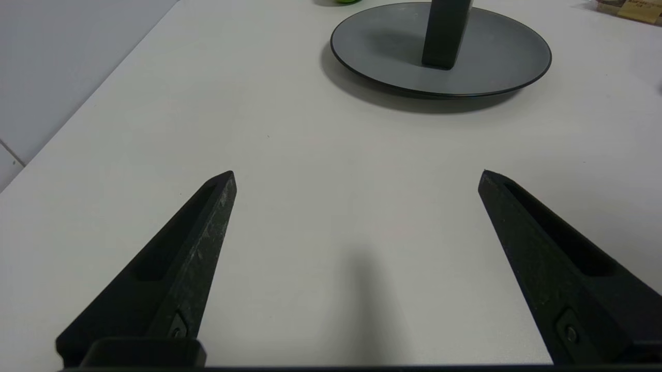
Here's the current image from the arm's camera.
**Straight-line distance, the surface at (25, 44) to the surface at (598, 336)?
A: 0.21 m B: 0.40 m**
B

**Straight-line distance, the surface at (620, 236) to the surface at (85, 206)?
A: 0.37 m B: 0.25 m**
A

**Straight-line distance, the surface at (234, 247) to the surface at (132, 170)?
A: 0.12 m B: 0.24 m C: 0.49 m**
A

